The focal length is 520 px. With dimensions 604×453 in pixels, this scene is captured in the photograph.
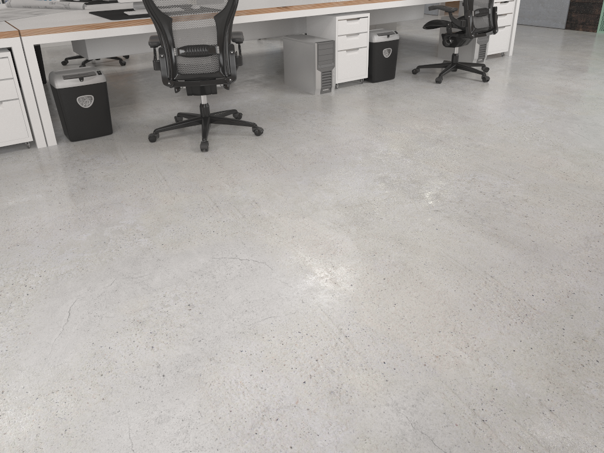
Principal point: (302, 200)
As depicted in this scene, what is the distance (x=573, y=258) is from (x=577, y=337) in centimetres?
53

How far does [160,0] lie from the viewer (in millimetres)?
3156

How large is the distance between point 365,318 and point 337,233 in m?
0.62

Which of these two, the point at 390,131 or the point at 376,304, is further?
the point at 390,131

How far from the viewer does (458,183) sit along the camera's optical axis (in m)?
2.89

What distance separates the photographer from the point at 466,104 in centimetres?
431

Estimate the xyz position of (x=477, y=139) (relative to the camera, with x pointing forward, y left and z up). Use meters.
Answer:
(3.54, -1.19, 0.41)

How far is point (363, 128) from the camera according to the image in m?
3.80

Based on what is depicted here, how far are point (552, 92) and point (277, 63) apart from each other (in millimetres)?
2947

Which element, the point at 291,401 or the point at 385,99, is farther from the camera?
the point at 385,99

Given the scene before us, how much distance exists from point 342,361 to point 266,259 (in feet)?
2.23

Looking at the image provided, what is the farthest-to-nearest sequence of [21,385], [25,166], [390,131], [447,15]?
[447,15], [390,131], [25,166], [21,385]

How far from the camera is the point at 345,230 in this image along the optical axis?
8.01ft

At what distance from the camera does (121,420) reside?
4.85 ft

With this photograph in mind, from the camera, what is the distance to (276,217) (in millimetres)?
2569

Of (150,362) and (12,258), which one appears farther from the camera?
(12,258)

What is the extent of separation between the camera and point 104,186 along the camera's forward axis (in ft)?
9.71

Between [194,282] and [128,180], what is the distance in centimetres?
120

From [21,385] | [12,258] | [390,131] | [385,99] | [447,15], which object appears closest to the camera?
[21,385]

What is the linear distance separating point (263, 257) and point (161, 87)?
3371 mm

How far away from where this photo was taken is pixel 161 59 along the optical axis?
3.28 meters

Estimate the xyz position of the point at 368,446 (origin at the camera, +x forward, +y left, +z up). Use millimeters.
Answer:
(1383, -177, -652)

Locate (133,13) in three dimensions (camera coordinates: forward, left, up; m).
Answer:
(3.86, 1.25, 1.38)
